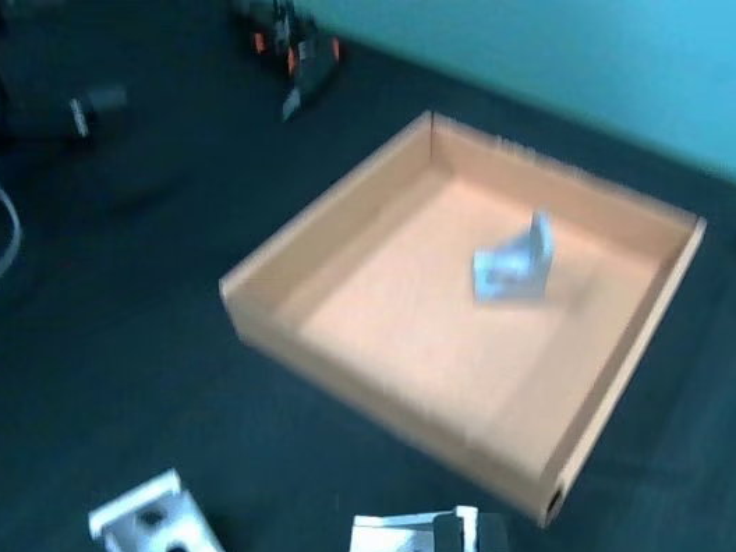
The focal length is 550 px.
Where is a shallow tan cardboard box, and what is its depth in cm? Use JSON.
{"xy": [354, 296], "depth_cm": 33.8}
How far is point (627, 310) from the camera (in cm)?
34.0
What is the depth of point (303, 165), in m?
0.418
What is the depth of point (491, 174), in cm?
39.1
